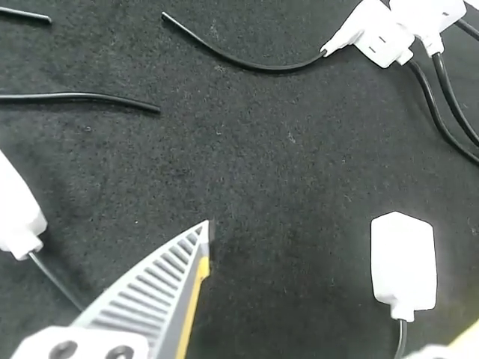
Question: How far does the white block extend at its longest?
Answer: I'd put the white block at 5.8 cm.

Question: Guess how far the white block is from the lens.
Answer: The camera is 18.2 cm from the white block.

